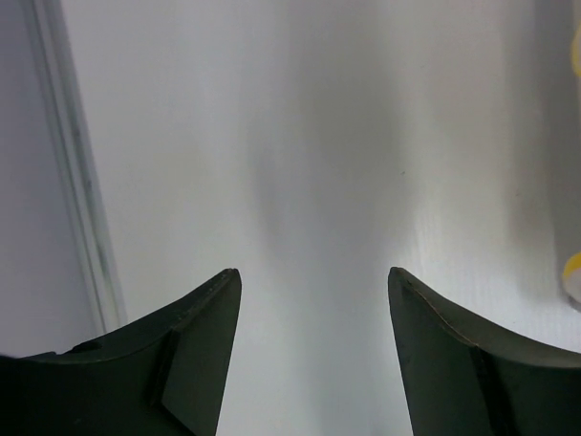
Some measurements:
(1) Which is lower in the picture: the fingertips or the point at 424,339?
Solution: the point at 424,339
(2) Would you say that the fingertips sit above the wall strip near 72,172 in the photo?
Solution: no
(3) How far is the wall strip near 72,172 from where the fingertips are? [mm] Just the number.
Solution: 316
